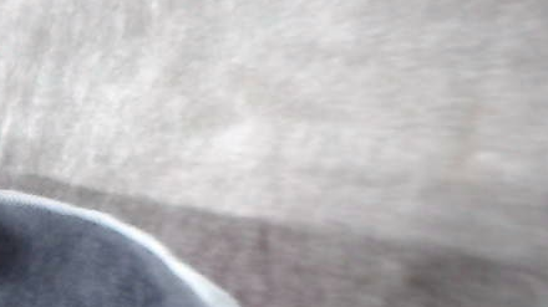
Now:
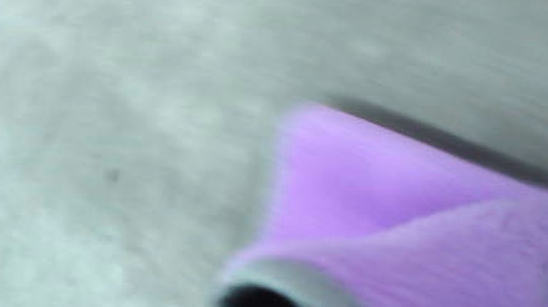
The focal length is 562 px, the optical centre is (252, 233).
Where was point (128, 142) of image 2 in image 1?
out of view
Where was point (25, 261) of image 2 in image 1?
out of view
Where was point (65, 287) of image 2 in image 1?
out of view
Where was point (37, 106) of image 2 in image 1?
out of view
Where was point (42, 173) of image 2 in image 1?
out of view
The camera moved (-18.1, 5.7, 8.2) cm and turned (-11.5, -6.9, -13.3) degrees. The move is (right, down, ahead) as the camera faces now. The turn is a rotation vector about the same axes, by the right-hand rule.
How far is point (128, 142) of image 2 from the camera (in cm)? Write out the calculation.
Match in image 1: out of view, so can't triangulate
Depth ≈ 33.4 cm
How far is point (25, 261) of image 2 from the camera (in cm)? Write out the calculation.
Match in image 1: out of view, so can't triangulate
Depth ≈ 39.9 cm
